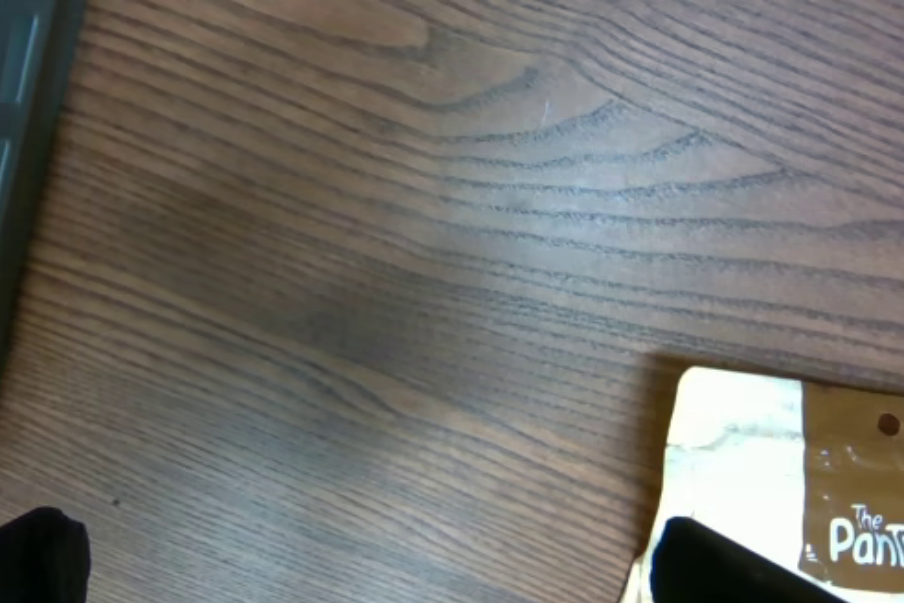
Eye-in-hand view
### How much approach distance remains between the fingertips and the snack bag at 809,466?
8.7 cm

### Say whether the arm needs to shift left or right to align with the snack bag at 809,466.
Right

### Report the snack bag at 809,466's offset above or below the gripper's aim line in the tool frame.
Down: 5.4 cm

